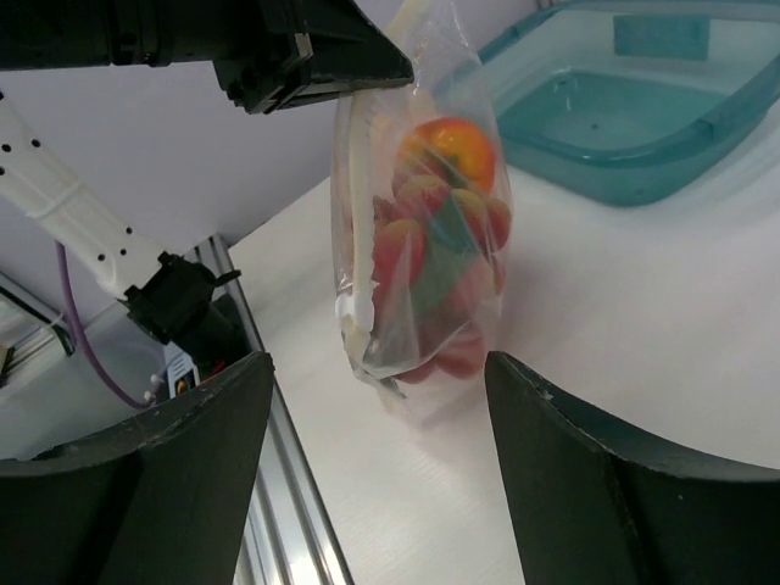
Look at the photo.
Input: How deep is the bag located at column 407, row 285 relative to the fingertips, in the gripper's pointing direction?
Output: Roughly 9.2 cm.
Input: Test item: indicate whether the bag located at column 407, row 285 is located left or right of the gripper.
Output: Right.
